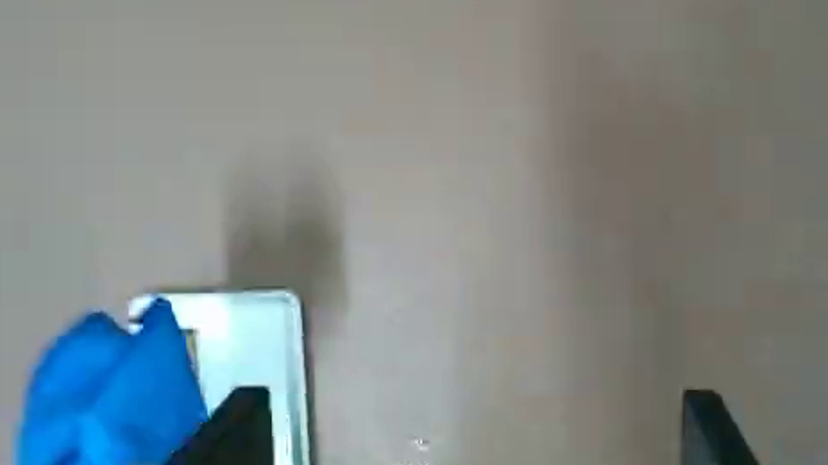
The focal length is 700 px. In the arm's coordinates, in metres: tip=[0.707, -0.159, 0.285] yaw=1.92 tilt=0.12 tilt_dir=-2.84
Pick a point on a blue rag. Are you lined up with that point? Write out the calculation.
Blue rag: at (115, 405)
Spot straight below the gripper: (510, 250)
Error right in the picture ≈ -0.163 m
Error up in the picture ≈ -0.046 m
Picture right, in the arm's axes = (cos(yaw), sin(yaw)) = (cos(1.92), sin(1.92)) = (-0.342, 0.940)
Picture up, in the arm's axes = (-sin(yaw), cos(yaw)) = (-0.940, -0.342)
Move = error right × picture right + error up × picture up = -0.163 × (-0.342, 0.940) + (-0.046) × (-0.940, -0.342) = (0.099, -0.137) m
Target = tip + move = (0.707, -0.159) + (0.099, -0.137) = (0.806, -0.296) m
Distance to move = √(0.099² + (-0.137)²) = 0.169 m
Lined up (within 0.02 m)? 0.169 ≥ 0.02, so no
